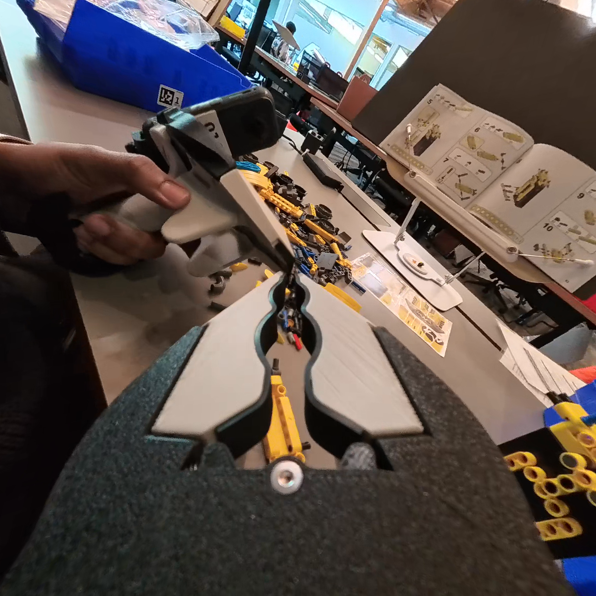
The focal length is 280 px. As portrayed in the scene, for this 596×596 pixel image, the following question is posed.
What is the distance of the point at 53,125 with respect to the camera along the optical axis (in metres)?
0.31

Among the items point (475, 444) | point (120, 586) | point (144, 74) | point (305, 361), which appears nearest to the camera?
point (120, 586)

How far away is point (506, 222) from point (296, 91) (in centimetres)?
261.1

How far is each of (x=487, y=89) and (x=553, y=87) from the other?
0.08 meters

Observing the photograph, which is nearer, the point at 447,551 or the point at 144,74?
the point at 447,551

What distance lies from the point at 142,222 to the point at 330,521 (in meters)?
0.20

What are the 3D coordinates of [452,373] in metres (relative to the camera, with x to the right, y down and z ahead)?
(0.204, 0.101, 0.367)

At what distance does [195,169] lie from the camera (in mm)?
179

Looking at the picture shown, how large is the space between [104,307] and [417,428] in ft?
0.69

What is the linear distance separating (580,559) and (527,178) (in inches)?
17.20

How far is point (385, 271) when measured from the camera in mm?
501

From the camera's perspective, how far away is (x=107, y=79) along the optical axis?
0.40 meters

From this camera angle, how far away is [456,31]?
1.539 ft

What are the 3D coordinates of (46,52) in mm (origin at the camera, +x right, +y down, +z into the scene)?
(-382, -373, 425)

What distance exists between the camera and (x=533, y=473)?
16.3 centimetres

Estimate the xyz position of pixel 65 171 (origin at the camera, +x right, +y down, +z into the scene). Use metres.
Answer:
(-0.142, -0.077, 0.169)

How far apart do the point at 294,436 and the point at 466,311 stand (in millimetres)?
522

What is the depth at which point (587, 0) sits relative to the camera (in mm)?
2864

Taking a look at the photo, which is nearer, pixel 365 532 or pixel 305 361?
pixel 365 532

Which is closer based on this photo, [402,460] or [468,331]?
[402,460]

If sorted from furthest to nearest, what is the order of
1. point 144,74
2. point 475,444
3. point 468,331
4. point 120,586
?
point 468,331 → point 144,74 → point 475,444 → point 120,586

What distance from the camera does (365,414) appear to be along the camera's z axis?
6.8cm

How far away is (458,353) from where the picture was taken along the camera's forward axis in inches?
16.48
